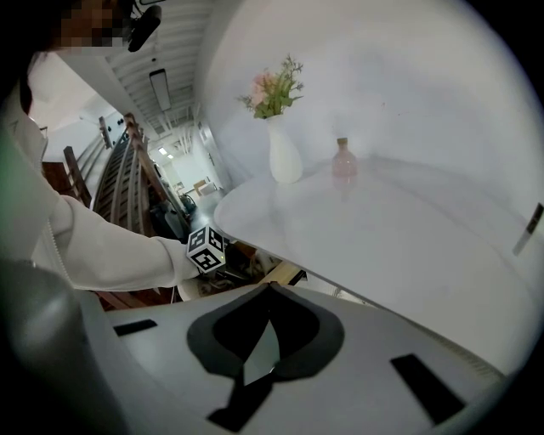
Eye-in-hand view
Identify whichever of pixel (352, 270) and the small pink bottle at (344, 162) lies farther from the camera. small pink bottle at (344, 162)
Identify whichever of pixel (331, 115) and pixel (319, 158) lies farther from the camera. pixel (319, 158)
Identify whichever of pixel (342, 245) and pixel (329, 124) lies farther from the camera. pixel (329, 124)
Identify whichever of pixel (297, 203) and pixel (189, 153) lies farther from the camera. pixel (189, 153)
